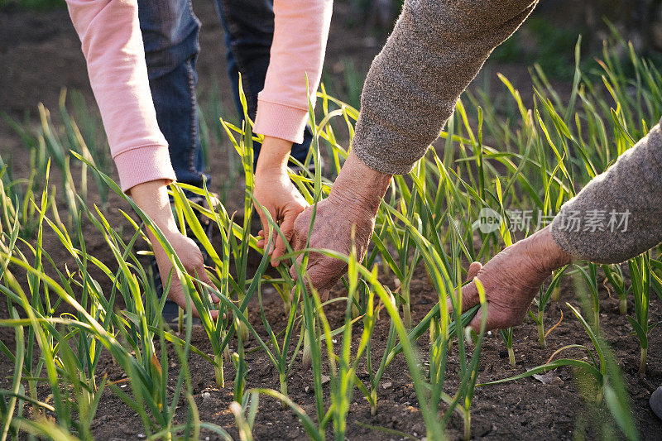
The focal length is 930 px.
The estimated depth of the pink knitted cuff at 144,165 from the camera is 122.4 cm.
